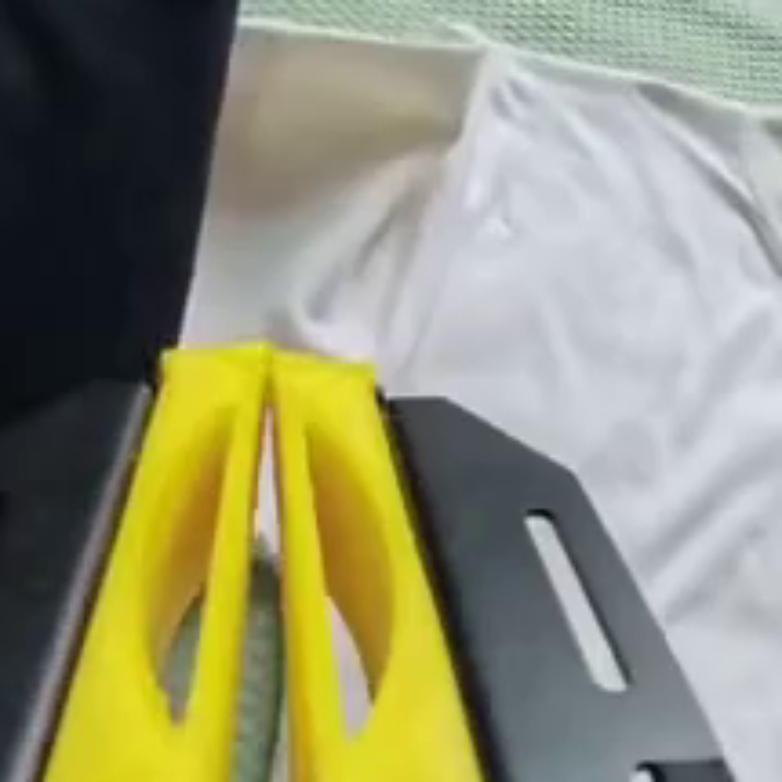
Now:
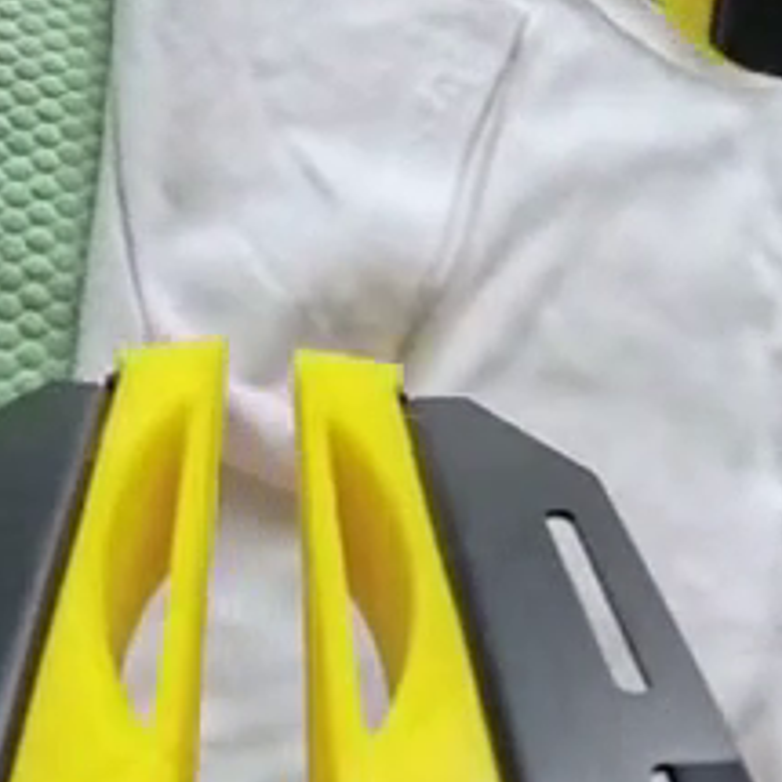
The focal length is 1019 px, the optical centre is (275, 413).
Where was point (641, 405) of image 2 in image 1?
out of view
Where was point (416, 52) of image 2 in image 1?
[655, 320]
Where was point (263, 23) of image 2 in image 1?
[547, 283]
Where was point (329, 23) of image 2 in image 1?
[598, 289]
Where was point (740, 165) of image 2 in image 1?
out of view
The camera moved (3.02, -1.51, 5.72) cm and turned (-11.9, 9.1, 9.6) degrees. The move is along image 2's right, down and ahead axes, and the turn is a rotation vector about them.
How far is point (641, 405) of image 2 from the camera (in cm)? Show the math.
Same point in image 1: out of view, so can't triangulate
Depth ≈ 31.5 cm
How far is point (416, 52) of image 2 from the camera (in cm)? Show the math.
Same point in image 1: (655, 320)
Lens distortion: too large to triangulate
Depth ≈ 31.7 cm
